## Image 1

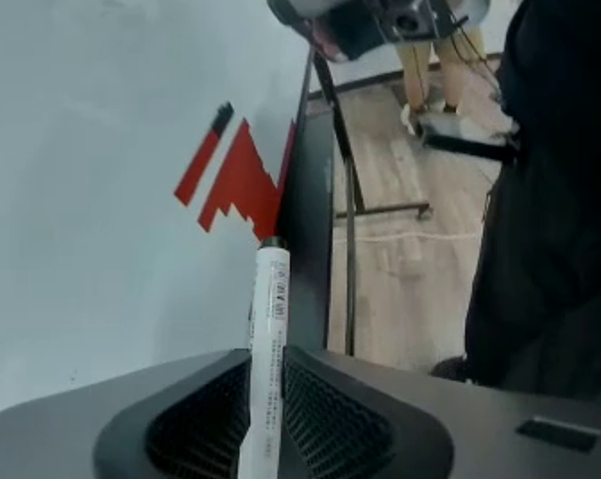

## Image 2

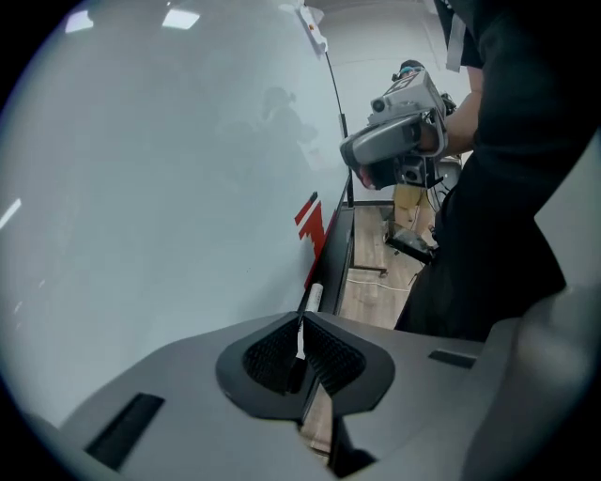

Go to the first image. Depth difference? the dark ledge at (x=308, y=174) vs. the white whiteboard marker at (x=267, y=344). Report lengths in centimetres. 13.8 cm
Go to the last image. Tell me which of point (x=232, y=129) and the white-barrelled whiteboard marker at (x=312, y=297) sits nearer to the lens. point (x=232, y=129)
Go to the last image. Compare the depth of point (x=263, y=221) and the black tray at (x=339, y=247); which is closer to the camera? point (x=263, y=221)
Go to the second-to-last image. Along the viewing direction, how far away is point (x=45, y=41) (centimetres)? 5.7 cm
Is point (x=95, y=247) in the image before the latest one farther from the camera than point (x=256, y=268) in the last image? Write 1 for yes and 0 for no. 0
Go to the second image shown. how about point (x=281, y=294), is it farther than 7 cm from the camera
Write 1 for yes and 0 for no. 1
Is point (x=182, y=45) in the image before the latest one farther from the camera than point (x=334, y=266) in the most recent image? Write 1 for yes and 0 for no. 0
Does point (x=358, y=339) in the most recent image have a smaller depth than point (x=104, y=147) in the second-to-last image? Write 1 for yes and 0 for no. 1
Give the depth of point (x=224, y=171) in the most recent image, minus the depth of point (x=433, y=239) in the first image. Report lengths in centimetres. -85.3 cm
